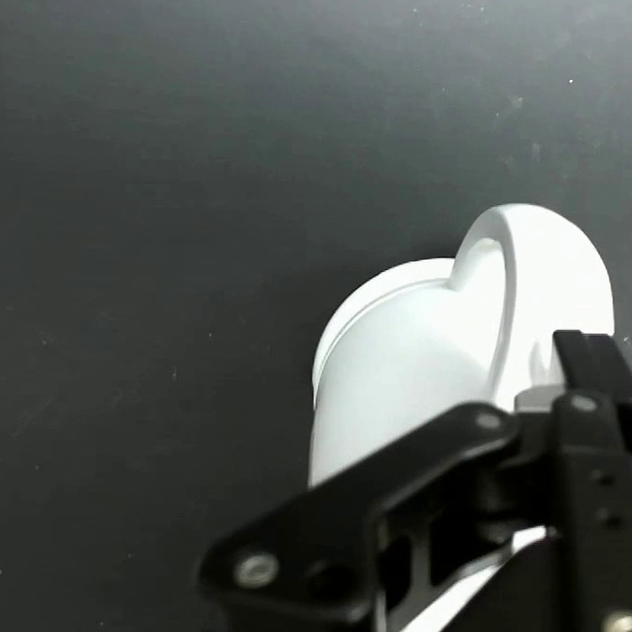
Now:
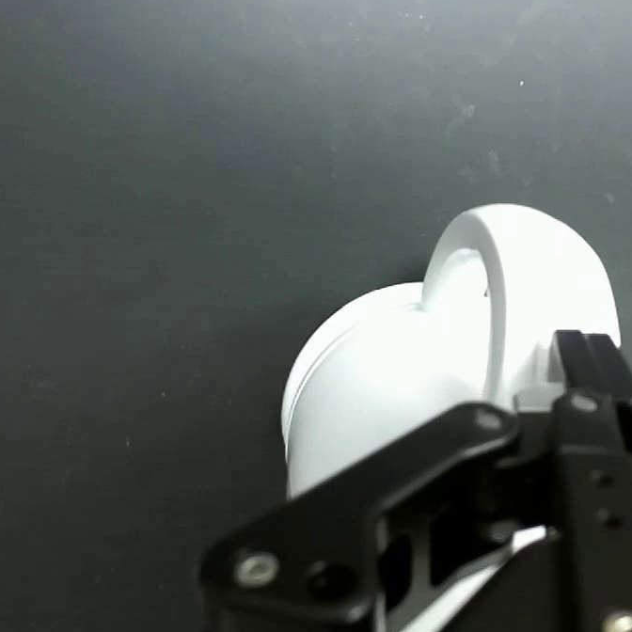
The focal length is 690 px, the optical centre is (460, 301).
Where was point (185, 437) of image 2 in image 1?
[225, 375]
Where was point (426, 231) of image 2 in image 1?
[464, 212]
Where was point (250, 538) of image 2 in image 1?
on the gripper
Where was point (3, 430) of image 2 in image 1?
[67, 350]
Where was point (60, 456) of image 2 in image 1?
[114, 379]
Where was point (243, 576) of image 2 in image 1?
on the gripper
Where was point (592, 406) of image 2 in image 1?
on the gripper
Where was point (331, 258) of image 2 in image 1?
[373, 227]
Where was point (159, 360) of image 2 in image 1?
[208, 304]
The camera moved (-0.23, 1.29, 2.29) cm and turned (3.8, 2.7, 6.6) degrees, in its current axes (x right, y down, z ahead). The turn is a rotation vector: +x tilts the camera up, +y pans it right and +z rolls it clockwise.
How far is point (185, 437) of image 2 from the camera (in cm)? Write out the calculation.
Match in image 1: (225, 375)
Lens distortion: small
With the camera's turn undone = (225, 375) rotated by (-3.8, -2.7, -6.6) degrees = (198, 453)
Shift in y = 453 − 437 = 16 px
Pixels from centre = 453 − 301 = 152 px
Depth = (focal length × move down − pixels from centre × move ahead) / shift = (690 × 1.29 − 152 × 2.29) / 16 = (890.1 − 348.08) / 16 = 542.02 / 16 = 33.9 cm
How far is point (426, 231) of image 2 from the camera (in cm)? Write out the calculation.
Match in image 1: (464, 212)
Lens distortion: small
With the camera's turn undone = (464, 212) rotated by (-3.8, -2.7, -6.6) degrees = (424, 260)
Shift in y = 260 − 231 = 29 px
Pixels from centre = 260 − 301 = -41 px
Depth = (focal length × move down − pixels from centre × move ahead) / shift = (690 × 1.29 − (-41) × 2.29) / 29 = (890.1 − (-93.89)) / 29 = 983.99 / 29 = 33.9 cm
